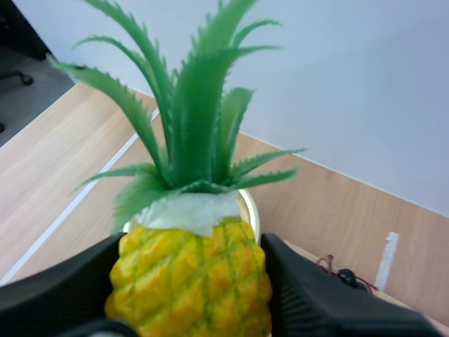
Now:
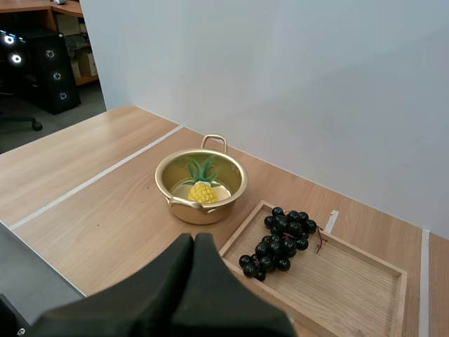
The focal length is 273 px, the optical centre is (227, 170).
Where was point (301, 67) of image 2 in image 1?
[341, 19]
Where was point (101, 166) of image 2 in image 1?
[65, 197]
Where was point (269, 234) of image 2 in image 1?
hidden
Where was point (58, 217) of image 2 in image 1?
hidden
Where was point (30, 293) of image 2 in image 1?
hidden
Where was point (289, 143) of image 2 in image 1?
[320, 133]
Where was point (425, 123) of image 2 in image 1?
out of view
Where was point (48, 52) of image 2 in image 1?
out of view
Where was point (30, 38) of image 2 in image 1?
out of view
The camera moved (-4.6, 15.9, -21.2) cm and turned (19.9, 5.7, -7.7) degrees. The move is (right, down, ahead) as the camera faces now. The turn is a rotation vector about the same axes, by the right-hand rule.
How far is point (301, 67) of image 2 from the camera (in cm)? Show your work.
Same point in image 1: (341, 19)
Lens distortion: small
Without the rotation = (341, 19) rotated by (-19.9, -5.7, 7.7) degrees = (311, 141)
Parallax in y = 141 - 67 = 74 px
Pixels from centre = 141 - 170 = -29 px
Depth = (focal length · move down - pixels from centre · move ahead) / parallax = (273 · 15.9 - (-29) · (-21.2)) / 74 = (4340.7 - 614.8) / 74 = 3725.9 / 74 = 50.4 cm
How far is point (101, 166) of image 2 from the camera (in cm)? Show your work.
Same point in image 1: (65, 197)
Lens distortion: small
Without the rotation = (65, 197) rotated by (-19.9, -5.7, 7.7) degrees = (-1, 277)
Parallax in y = 277 - 166 = 111 px
Pixels from centre = 277 - 170 = 107 px
Depth = (focal length · move down - pixels from centre · move ahead) / parallax = (273 · 15.9 - 107 · (-21.2)) / 111 = (4340.7 - (-2268.4)) / 111 = 6609.1 / 111 = 59.5 cm
